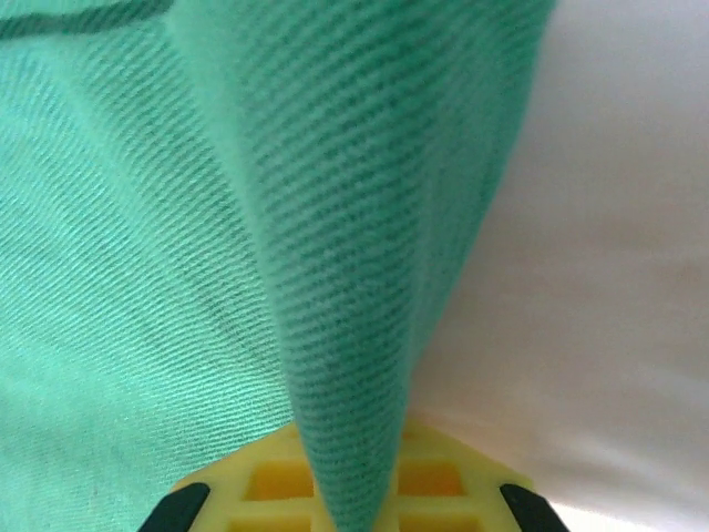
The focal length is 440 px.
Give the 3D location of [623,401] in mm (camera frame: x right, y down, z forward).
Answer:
(46, 22, 74)

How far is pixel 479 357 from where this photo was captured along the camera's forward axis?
0.082 meters

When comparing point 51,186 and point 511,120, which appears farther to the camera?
point 51,186

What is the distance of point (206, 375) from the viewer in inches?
3.76

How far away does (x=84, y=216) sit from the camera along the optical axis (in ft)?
0.294

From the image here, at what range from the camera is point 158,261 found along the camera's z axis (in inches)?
3.50

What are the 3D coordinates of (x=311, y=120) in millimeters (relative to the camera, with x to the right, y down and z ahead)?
(-6, -22, 64)

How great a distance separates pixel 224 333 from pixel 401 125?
5.5 cm

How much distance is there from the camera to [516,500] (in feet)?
0.204

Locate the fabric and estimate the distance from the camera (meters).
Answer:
(332, 244), 0.067 meters

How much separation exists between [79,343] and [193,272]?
1.56 inches

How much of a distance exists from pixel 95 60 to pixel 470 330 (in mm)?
84

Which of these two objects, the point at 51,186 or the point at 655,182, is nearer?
the point at 655,182

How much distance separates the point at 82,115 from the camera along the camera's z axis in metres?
0.082

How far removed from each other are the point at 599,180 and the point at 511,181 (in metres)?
0.013

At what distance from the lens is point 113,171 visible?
0.084 m

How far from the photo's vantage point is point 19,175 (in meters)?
0.086
